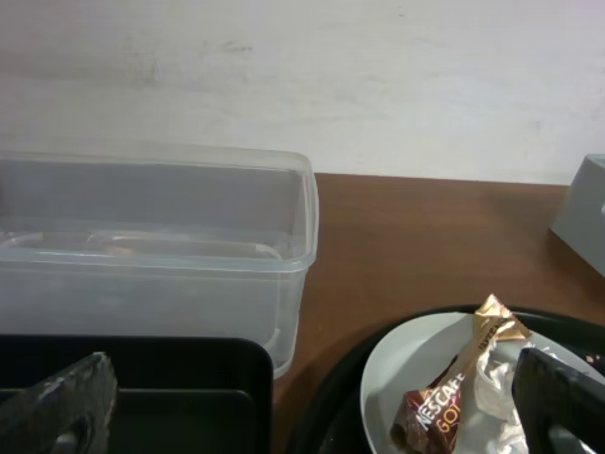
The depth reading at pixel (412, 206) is 55.3 centimetres.
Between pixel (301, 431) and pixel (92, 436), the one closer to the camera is pixel (92, 436).
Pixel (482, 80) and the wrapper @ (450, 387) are 47.8 centimetres apart.
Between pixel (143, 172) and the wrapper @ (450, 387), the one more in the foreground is the wrapper @ (450, 387).
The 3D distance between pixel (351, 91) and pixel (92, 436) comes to 54.9 centimetres.
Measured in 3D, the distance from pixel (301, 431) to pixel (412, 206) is 37.7 centimetres.
